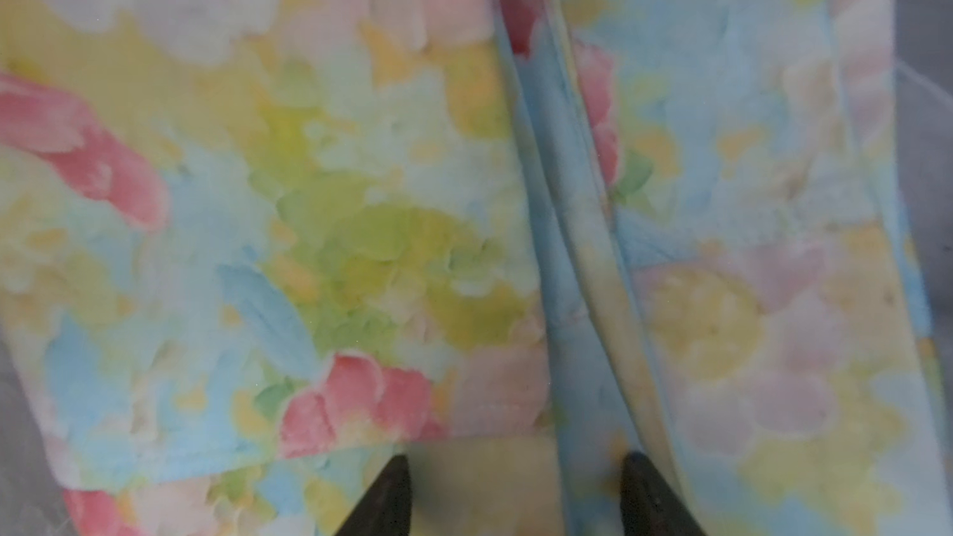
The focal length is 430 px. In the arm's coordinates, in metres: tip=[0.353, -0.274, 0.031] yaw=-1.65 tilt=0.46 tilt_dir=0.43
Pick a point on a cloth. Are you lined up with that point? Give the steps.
Cloth: pixel (386, 232)
Spot straight below the gripper: (521, 477)
Error right in the image ≈ -0.024 m
Error up in the image ≈ 0.051 m
Image right, in the arm's axes = (cos(yaw), sin(yaw)) = (cos(-1.65), sin(-1.65)) = (-0.079, -0.997)
Image up, in the arm's axes = (-sin(yaw), cos(yaw)) = (0.997, -0.079)
Move = error right * image right + error up * image up = -0.024 * (-0.079, -0.997) + 0.051 * (0.997, -0.079) = (0.053, 0.020) m
Target = tip + move = (0.353, -0.274) + (0.053, 0.020) = (0.406, -0.254) m
Distance to move = sqrt(0.053^2 + 0.020^2) = 0.057 m
Lined up (within 0.02 m)? 0.057 >= 0.02, so no
